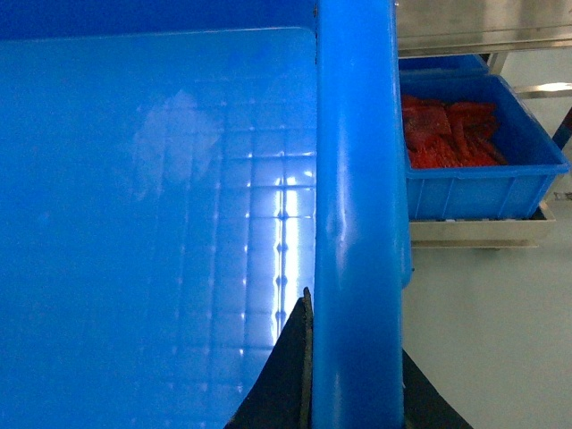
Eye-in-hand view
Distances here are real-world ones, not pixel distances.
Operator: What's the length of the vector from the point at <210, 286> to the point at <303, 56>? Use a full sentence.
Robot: Between the point at <210, 286> and the point at <303, 56>, the distance is 177mm.
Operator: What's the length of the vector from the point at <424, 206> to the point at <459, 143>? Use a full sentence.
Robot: Between the point at <424, 206> and the point at <459, 143>, the distance is 253mm.
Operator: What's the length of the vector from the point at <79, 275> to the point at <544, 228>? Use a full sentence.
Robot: Between the point at <79, 275> and the point at <544, 228>, the distance is 985mm.
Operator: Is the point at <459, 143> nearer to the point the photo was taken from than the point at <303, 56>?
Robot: No.
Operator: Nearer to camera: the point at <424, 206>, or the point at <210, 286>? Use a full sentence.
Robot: When the point at <424, 206> and the point at <210, 286> are compared by distance to the camera, the closer is the point at <210, 286>.
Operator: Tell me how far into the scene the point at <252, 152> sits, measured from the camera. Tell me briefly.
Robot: The point at <252, 152> appears at a camera distance of 250mm.
